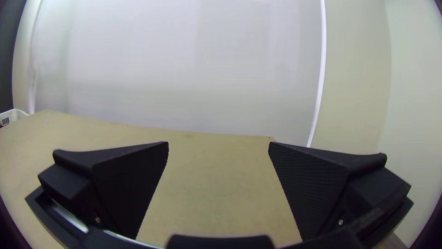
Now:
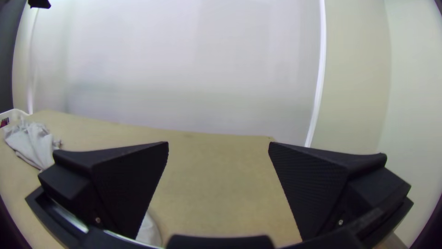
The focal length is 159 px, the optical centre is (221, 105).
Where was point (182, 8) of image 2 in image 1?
[183, 9]
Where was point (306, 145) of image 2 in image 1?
[307, 145]
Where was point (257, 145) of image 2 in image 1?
[257, 145]
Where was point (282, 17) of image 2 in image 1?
[283, 18]
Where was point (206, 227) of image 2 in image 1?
[205, 226]
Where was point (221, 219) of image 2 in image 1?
[220, 219]
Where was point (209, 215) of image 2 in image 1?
[208, 215]
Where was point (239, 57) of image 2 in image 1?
[240, 58]
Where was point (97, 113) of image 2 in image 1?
[97, 113]
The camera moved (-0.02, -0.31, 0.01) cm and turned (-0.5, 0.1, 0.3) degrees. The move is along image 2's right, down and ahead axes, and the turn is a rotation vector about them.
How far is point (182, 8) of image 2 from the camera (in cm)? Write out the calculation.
In image 1: (183, 9)
Lens distortion: too large to triangulate
Depth ≈ 53.9 cm
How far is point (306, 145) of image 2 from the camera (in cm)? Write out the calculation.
In image 1: (307, 145)
Lens distortion: too large to triangulate
Depth ≈ 71.7 cm
